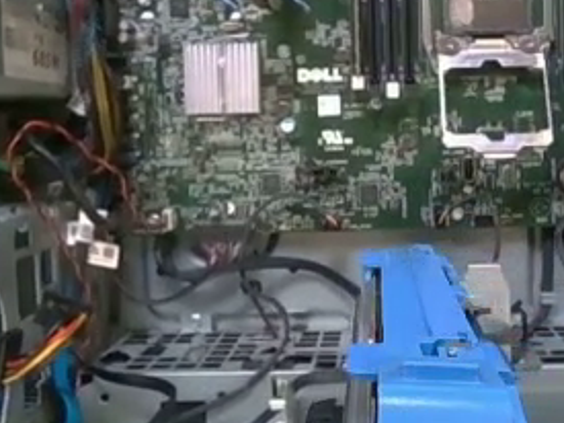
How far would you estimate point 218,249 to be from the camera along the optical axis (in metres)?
0.51

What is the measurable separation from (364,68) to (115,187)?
162mm

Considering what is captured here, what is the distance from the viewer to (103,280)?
48.7 centimetres

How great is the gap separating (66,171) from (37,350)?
11.8 centimetres

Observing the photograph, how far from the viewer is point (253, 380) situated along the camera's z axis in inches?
16.82

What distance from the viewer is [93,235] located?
1.545ft

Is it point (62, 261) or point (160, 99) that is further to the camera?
point (160, 99)

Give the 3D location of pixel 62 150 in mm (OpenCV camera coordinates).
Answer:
(-117, -33, 447)

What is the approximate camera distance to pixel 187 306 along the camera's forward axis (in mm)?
527

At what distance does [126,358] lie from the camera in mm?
464

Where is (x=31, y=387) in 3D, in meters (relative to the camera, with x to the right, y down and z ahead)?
(-0.118, 0.083, 0.397)

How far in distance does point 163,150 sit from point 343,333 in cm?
15.8

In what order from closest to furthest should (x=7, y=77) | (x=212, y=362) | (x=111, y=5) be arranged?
(x=7, y=77)
(x=212, y=362)
(x=111, y=5)

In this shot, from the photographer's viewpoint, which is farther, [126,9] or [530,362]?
[126,9]

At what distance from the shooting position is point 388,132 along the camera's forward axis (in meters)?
0.49

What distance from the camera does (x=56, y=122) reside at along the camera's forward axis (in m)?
0.49

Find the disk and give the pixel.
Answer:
(444, 411)

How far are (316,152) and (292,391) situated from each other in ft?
0.52
